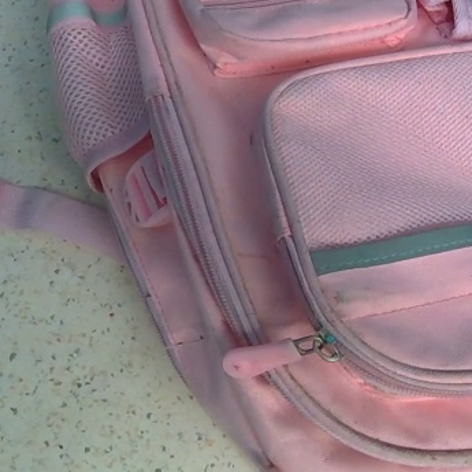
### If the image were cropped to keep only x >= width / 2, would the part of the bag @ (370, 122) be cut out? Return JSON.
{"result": "no"}

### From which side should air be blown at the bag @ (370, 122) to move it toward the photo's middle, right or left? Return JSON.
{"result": "right"}

